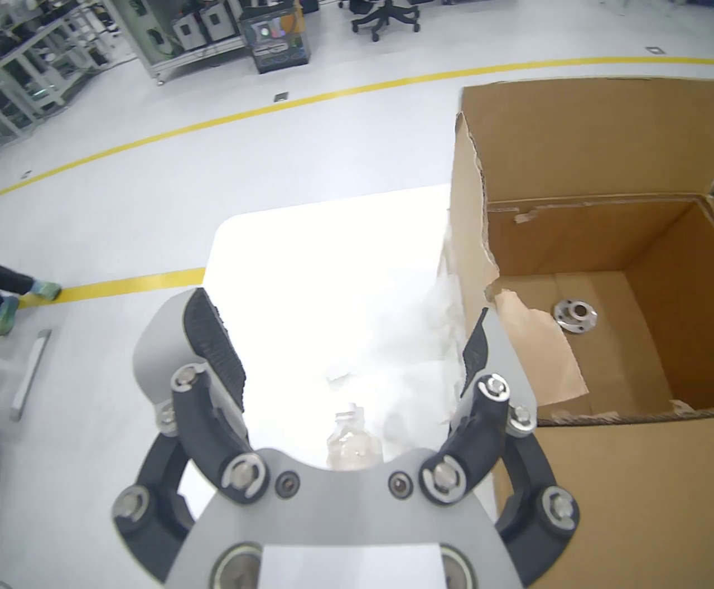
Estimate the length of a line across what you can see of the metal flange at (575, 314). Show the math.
Actual size ≈ 4.8 cm
Opposite edges: (573, 333), (577, 300)
Size in pixels = √((577 - 573)² + (333 - 300)²) = 33 px
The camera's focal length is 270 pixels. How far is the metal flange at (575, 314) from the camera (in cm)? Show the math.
Distance = focal length · actual size / size in pixels = 270 · 4.8 / 33 = 39.3 cm
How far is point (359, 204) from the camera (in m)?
0.556
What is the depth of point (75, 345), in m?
1.261
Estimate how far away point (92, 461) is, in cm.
99.7
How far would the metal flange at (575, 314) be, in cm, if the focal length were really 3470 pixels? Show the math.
Distance = focal length · actual size / size in pixels = 3470 · 4.8 / 33 = 504.7 cm
